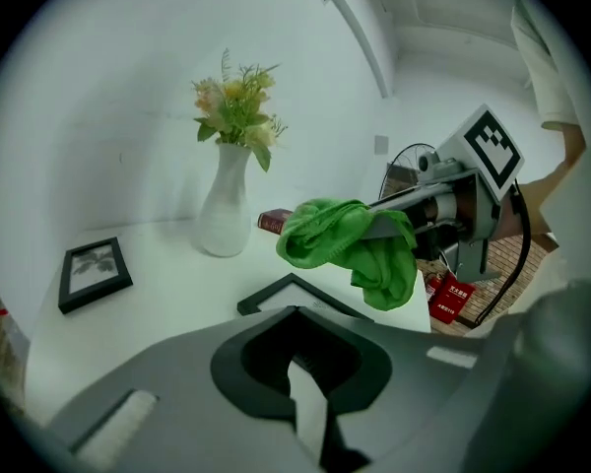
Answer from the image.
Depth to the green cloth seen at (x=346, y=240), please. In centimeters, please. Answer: Depth: 12.6 cm.
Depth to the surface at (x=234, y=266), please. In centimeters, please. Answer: Depth: 24.7 cm.
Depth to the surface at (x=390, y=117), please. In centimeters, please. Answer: Depth: 127.7 cm.
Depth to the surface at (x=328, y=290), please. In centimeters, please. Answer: Depth: 25.1 cm.
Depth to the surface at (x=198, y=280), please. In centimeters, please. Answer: Depth: 19.1 cm.
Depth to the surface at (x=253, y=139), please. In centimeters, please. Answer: Depth: 19.0 cm.
